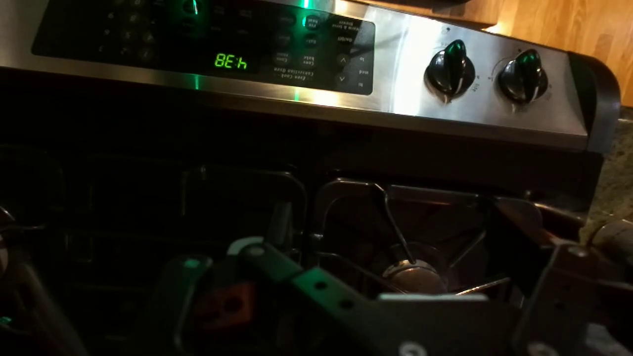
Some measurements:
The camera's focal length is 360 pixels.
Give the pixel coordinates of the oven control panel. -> x=395, y=65
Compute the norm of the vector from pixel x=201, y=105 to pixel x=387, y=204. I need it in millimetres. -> 192 millimetres
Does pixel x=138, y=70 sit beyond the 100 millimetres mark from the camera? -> yes
